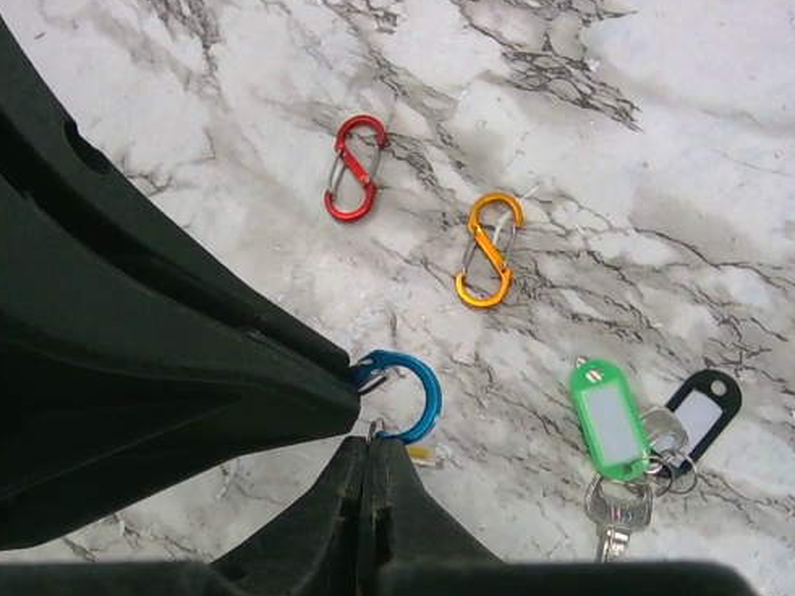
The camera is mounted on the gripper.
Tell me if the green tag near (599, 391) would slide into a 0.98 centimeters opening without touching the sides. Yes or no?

no

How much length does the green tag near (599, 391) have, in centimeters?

I make the green tag near (599, 391) about 4.9 centimeters.

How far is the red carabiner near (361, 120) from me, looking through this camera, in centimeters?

Around 28.9 centimeters.

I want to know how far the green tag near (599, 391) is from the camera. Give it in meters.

0.252 meters or so.

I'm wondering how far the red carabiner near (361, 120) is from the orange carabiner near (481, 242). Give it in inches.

The distance is about 3.2 inches.

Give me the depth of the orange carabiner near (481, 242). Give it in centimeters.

26.8 centimeters or so.

